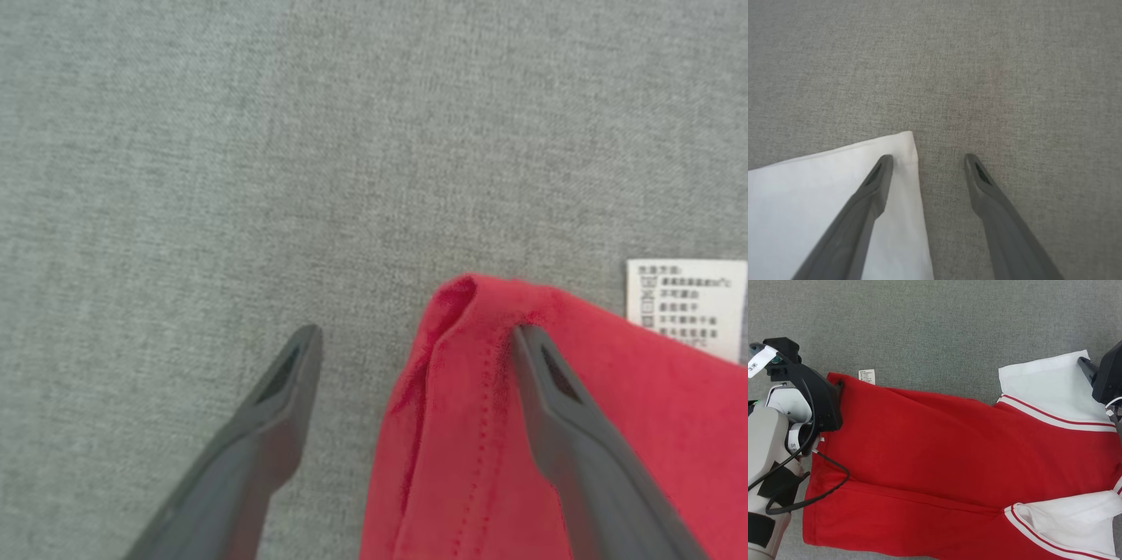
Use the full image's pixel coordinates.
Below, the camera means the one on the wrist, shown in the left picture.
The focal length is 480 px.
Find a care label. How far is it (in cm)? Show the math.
Location: (686, 308)
Edges: (625, 301), (743, 312)
Span in the image = √((743 − 625)² + (312 − 301)²) = 119 px
True span ≈ 2.6 cm
Distance = focal length × true span ÷ span in the image = 480 × 2.6 ÷ 119 = 10.5 cm
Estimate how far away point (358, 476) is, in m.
0.098
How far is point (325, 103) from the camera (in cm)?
11.2
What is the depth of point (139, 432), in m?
0.100
